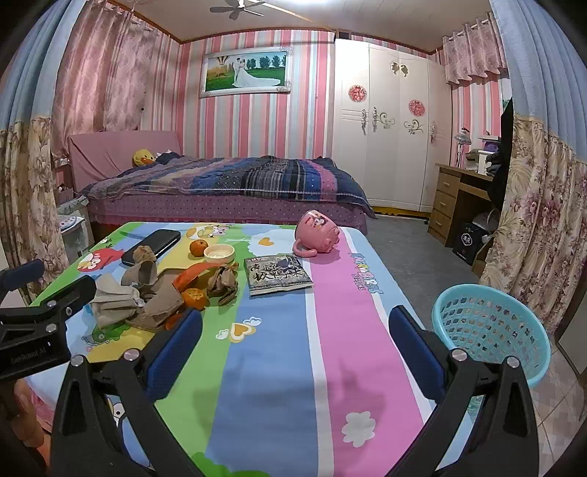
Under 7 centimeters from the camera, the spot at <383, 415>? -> No.
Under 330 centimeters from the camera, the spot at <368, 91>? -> Yes.
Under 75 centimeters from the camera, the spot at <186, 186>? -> No.
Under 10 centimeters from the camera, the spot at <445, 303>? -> No.
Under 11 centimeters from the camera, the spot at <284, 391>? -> No.
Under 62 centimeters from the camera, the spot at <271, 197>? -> No.
